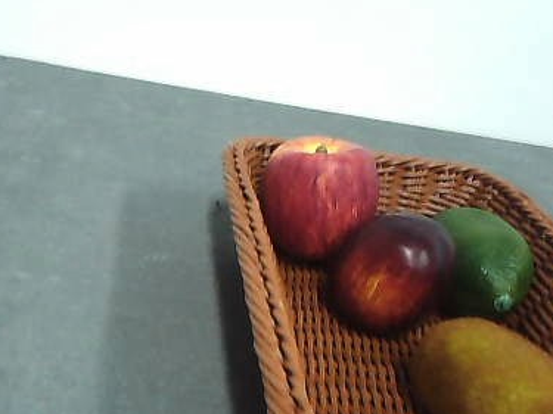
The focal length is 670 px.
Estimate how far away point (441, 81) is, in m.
0.717
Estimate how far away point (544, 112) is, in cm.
74.2
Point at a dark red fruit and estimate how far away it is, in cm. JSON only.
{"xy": [390, 270], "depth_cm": 33.0}
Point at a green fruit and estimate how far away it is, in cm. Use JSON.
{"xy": [488, 261], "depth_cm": 35.5}
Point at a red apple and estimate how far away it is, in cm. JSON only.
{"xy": [319, 196], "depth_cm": 37.1}
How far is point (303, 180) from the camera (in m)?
0.375
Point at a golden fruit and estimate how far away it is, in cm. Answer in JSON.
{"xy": [491, 385], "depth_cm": 26.4}
